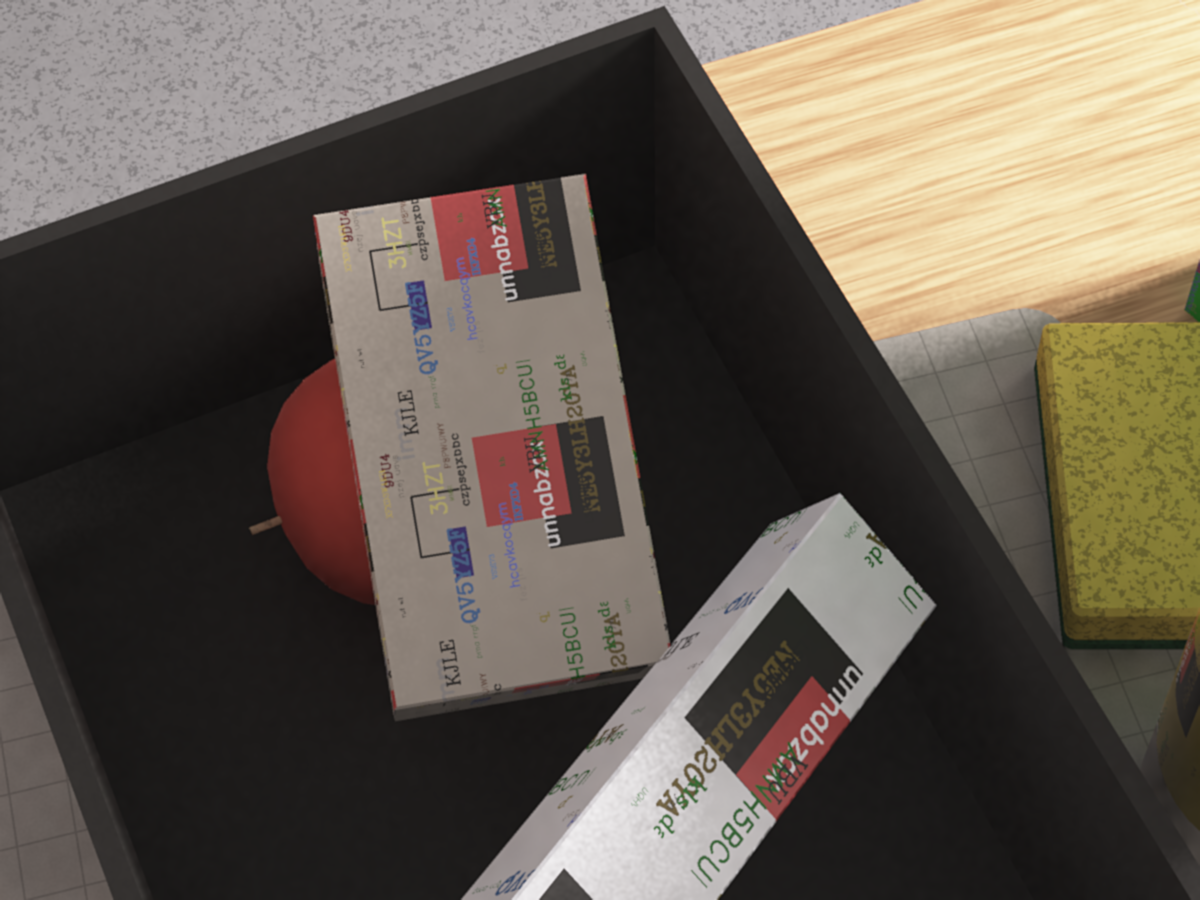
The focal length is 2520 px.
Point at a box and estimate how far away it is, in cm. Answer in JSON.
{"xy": [491, 446], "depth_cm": 70.5}
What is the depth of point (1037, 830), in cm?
74.6
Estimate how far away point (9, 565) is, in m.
0.709
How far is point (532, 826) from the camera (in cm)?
65.2
